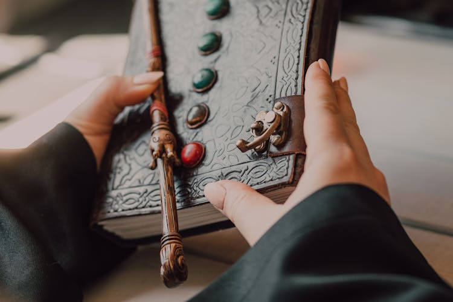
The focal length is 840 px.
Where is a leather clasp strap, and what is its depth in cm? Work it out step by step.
Pixel: (293, 128)
Edge pixels: (289, 153), (298, 95)
Size in pixels = sqrt((298 - 289)^2 + (153 - 95)^2) = 59 px
Real size ≈ 4.0 cm
Distance from the camera = focal length * real size / size in pixels = 840 * 4.0 / 59 = 56.9 cm
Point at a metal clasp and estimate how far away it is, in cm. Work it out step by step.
Pixel: (268, 129)
Edge pixels: (242, 151), (289, 108)
Size in pixels = sqrt((289 - 242)^2 + (151 - 108)^2) = 64 px
Real size ≈ 4.3 cm
Distance from the camera = focal length * real size / size in pixels = 840 * 4.3 / 64 = 56.4 cm
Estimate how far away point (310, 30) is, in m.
0.606
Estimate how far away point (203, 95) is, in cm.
65.2
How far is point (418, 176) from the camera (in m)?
0.779
